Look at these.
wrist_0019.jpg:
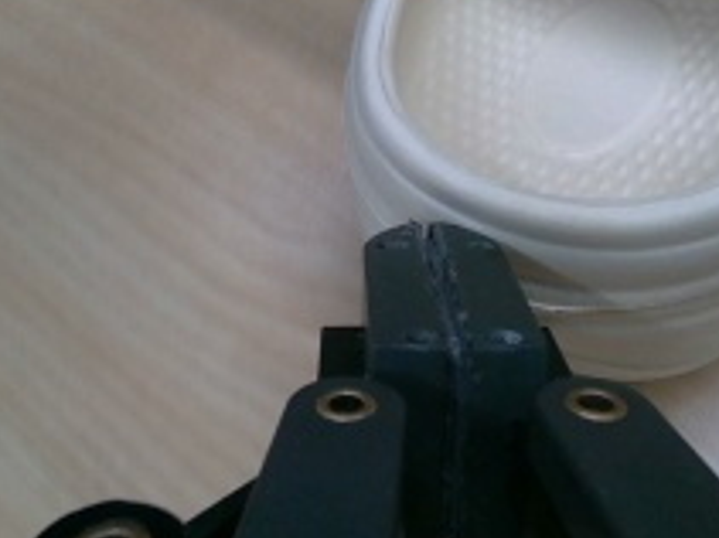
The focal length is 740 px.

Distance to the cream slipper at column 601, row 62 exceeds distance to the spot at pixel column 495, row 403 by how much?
About 7.5 centimetres.
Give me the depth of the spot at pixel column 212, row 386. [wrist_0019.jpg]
16.5 centimetres from the camera.
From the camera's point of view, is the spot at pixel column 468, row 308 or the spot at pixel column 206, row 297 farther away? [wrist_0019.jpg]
The farther one is the spot at pixel column 206, row 297.
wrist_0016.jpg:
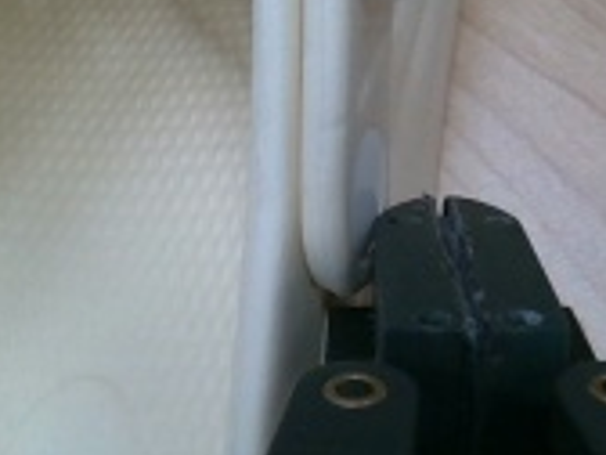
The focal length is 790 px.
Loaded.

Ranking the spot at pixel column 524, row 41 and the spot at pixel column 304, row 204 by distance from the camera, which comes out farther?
The spot at pixel column 524, row 41 is further.
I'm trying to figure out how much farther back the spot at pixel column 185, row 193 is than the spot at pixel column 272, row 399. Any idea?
6.1 centimetres.
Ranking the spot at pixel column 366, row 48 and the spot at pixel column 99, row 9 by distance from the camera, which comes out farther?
I think the spot at pixel column 99, row 9.
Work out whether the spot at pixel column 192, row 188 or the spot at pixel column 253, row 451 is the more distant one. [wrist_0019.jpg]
My answer is the spot at pixel column 192, row 188.
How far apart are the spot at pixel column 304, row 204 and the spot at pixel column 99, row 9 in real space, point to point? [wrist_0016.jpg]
10.8 centimetres
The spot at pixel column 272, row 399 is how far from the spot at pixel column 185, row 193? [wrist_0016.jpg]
Straight line: 7.0 centimetres.
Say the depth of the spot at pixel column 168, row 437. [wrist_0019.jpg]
Somewhere near 16.2 centimetres.
